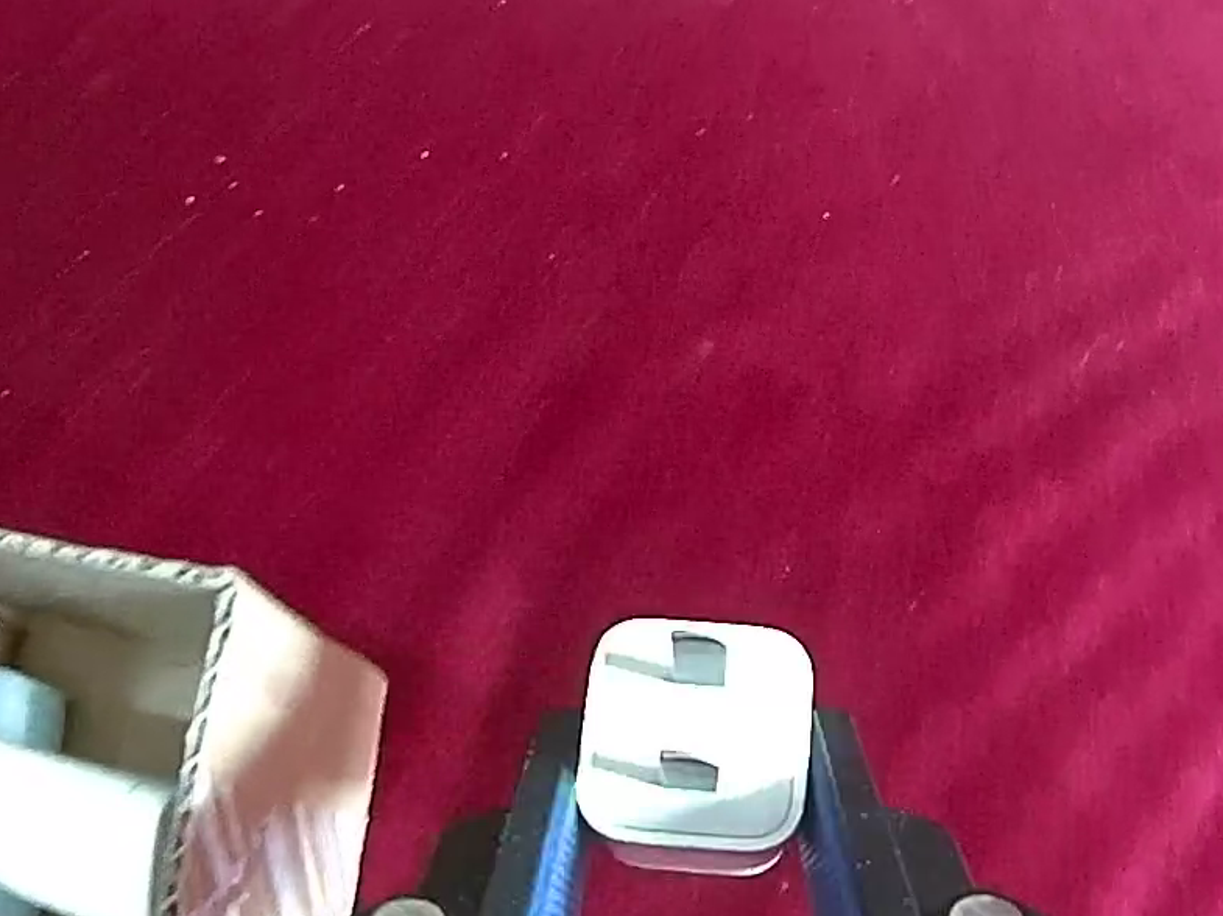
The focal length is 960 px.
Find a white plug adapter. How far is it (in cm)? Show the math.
Position in the image: (700, 729)
Edge pixels: (685, 870), (706, 623)
Size in the image = sqrt((706 - 685)^2 + (870 - 623)^2) = 248 px
Physical size: about 3.0 cm
Distance from the camera = focal length * physical size / size in the image = 960 * 3.0 / 248 = 11.6 cm
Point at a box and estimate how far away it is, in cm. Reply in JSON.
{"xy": [217, 659], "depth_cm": 11.6}
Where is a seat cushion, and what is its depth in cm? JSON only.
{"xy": [1027, 348], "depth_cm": 20.1}
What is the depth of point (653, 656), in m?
0.115
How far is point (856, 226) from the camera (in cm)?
21.4
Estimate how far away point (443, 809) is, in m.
0.172
